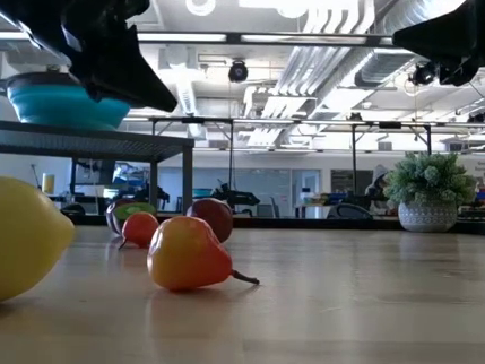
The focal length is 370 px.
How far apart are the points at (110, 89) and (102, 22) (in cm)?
8.0
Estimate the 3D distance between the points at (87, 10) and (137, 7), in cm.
13.3
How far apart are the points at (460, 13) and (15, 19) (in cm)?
42.6
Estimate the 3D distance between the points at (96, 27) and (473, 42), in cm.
35.1
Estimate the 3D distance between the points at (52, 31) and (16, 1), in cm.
3.7
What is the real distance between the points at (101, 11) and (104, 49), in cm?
5.6
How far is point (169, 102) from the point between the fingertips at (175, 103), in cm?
1.1
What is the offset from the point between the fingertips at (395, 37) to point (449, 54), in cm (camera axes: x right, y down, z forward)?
5.4, 2.1, -0.8
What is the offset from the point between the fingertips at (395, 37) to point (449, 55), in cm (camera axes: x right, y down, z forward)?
5.4, 2.2, -0.8
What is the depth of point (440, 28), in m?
0.379
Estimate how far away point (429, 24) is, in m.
0.383
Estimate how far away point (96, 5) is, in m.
0.257
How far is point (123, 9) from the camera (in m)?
0.362
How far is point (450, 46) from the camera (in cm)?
37.1
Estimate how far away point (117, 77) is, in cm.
32.5
